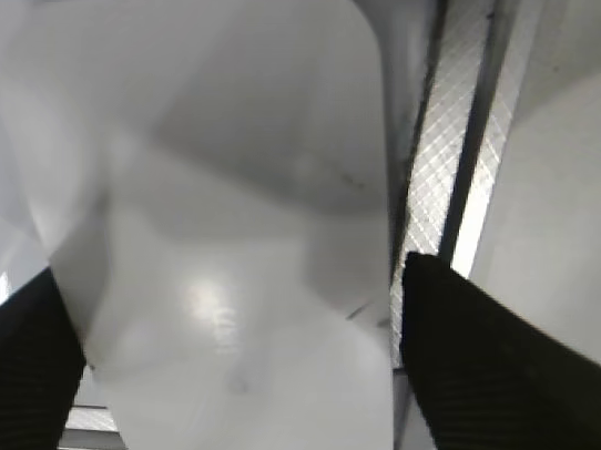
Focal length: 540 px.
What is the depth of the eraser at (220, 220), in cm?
10.1
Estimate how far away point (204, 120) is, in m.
0.094
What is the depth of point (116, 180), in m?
0.098
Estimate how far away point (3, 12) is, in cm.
11.9
